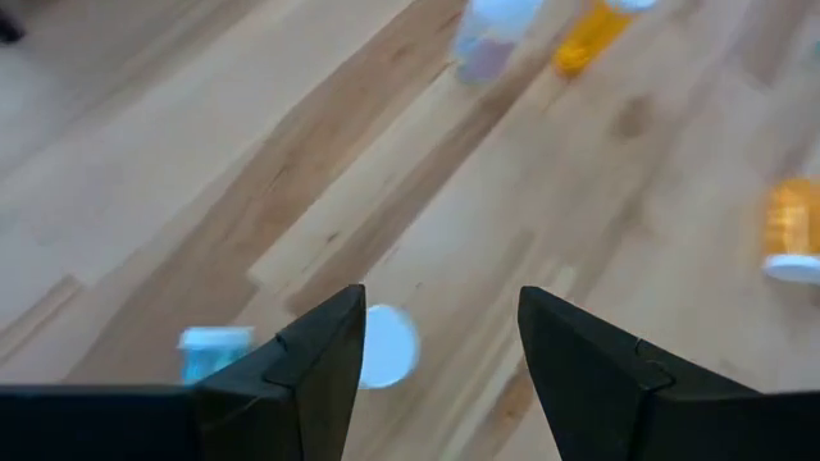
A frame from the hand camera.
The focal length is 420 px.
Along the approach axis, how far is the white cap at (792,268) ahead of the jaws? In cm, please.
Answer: 12.2cm ahead.
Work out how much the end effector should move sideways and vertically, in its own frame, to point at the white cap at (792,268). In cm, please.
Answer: Move the gripper 21.0cm right and 4.5cm down.
